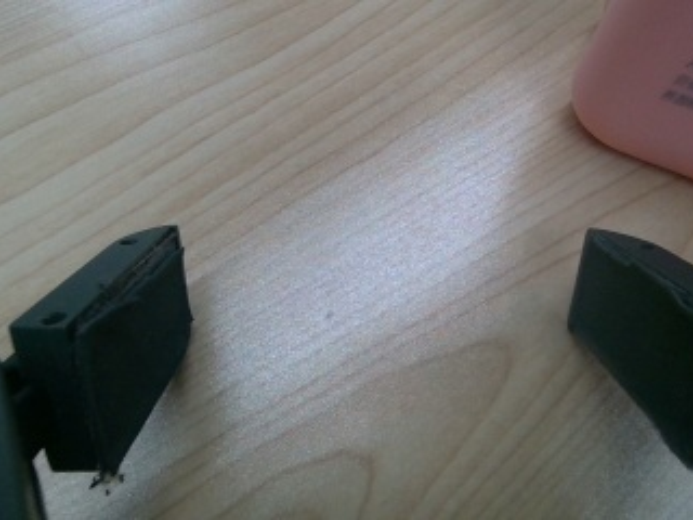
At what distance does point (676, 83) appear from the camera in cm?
9.4

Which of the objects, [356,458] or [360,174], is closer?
[356,458]

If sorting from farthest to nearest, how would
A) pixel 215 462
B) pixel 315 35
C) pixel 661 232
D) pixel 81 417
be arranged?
pixel 315 35
pixel 661 232
pixel 215 462
pixel 81 417

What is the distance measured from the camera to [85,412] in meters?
0.06

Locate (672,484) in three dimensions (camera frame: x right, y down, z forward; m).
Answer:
(0.062, 0.043, 0.088)

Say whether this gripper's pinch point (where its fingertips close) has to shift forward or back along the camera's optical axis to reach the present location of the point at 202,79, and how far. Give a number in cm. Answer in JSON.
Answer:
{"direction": "forward", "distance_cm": 1.8}

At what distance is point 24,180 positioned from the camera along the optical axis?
0.11 meters

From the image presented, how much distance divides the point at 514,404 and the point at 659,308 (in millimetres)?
35

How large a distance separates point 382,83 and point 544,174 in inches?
1.97

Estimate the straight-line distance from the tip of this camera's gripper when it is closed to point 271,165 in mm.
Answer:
40

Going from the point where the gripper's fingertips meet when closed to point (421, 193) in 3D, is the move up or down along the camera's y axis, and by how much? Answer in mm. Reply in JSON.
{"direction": "up", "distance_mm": 18}

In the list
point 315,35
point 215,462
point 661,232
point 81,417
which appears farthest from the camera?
point 315,35

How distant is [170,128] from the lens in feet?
0.40

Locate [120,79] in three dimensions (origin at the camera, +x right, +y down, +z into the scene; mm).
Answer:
(-62, -50, 129)

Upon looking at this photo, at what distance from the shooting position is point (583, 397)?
95mm

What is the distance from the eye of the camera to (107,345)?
0.216 feet

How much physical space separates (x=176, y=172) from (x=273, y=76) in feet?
0.13

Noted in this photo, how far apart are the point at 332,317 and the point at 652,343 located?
0.06 meters

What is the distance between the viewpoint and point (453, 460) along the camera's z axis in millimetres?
90

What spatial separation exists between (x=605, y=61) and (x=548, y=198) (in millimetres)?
32

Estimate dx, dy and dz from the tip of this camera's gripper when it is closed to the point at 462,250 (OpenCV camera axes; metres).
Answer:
(0.016, -0.004, -0.003)

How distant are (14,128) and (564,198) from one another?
140mm

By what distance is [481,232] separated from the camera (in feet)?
0.36

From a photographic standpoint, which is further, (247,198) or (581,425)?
(247,198)

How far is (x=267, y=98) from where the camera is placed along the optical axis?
127mm

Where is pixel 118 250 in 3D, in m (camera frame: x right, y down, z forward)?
(-0.039, -0.002, 0.080)

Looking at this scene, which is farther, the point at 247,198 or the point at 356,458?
the point at 247,198
